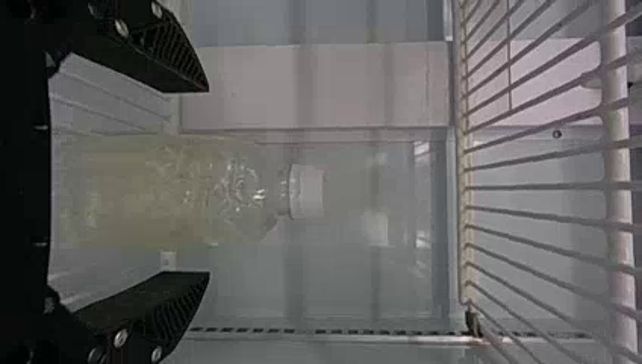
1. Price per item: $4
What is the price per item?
The price per item is $4.
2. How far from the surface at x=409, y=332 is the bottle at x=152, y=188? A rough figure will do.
24cm
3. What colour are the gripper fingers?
Black
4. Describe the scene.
A clear bottle with a white cap lies between two black gripper fingers. Around it are pale, smooth surfaces that look like the inside of a fridge or cabinet. A white wire rack is on the right.
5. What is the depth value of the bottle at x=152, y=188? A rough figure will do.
16cm
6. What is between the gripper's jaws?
A clear capped bottle
